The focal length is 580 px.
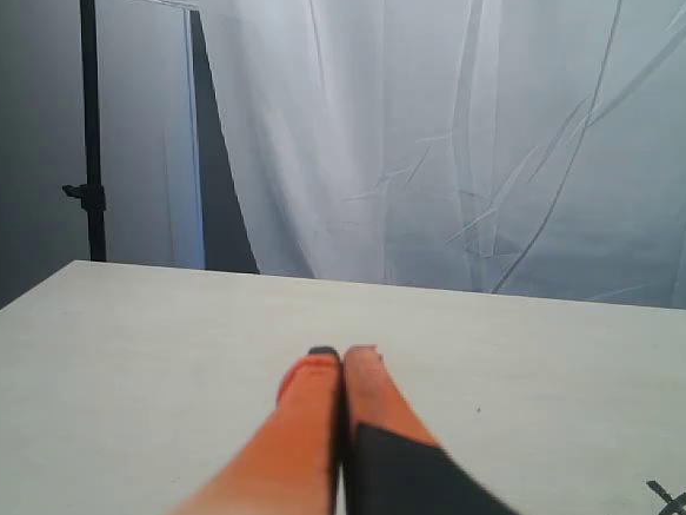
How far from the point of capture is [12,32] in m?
0.892

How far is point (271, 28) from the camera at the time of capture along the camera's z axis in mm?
768

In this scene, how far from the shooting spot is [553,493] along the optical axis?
1.345 feet

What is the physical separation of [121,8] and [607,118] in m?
0.705

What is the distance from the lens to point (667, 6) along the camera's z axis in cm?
68.0

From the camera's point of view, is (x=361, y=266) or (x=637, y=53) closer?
(x=637, y=53)

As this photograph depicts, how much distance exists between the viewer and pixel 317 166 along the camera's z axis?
2.736 feet

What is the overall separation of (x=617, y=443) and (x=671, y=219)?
1.403 feet

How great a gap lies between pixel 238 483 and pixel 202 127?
0.909 meters

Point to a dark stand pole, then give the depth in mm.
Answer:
(88, 118), 766 mm

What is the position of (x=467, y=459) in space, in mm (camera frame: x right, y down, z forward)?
(92, 148, 438)

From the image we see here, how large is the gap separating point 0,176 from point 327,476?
3.630 ft

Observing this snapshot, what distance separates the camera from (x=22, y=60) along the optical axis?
90.7cm

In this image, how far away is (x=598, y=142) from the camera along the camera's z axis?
75.2 cm

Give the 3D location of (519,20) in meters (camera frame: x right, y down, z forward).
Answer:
(0.219, -0.293, 0.713)

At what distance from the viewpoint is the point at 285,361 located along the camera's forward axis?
55.3 centimetres

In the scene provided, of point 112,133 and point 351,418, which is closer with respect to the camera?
point 351,418

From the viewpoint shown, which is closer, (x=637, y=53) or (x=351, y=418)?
(x=351, y=418)
